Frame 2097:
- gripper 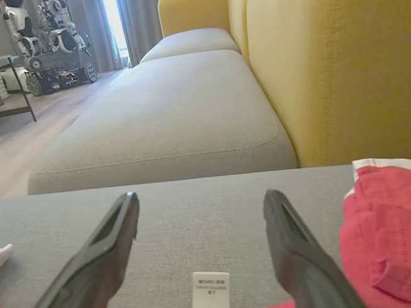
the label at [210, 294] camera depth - 8.8 inches
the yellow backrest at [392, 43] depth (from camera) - 17.6 inches
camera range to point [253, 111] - 27.8 inches
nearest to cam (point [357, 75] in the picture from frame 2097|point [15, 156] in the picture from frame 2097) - point [357, 75] in the picture from frame 2097
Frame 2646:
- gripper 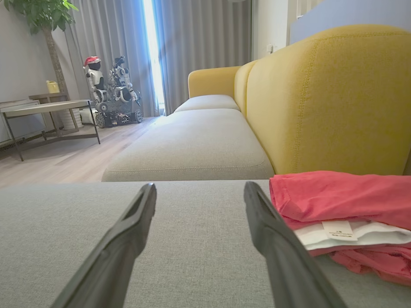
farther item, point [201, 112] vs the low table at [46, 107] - the low table at [46, 107]
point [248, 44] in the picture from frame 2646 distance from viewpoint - 137.7 inches
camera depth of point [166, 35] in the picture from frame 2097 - 111.9 inches
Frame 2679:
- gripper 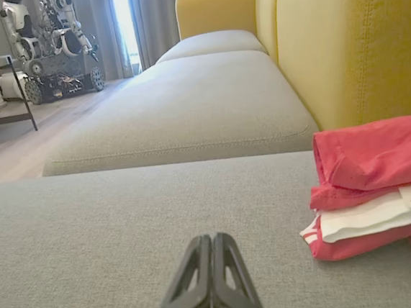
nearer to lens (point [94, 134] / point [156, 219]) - point [156, 219]
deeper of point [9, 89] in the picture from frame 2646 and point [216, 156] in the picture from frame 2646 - point [9, 89] in the picture from frame 2646
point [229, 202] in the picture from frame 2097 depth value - 13.7 inches
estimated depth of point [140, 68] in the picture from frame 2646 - 145.8 inches
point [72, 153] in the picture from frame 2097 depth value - 25.3 inches
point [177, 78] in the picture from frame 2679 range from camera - 42.8 inches
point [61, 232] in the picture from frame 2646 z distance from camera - 12.4 inches
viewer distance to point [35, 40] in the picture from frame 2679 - 139.1 inches
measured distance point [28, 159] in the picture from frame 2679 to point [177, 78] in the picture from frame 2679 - 45.3 inches
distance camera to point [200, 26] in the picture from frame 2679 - 114.6 inches
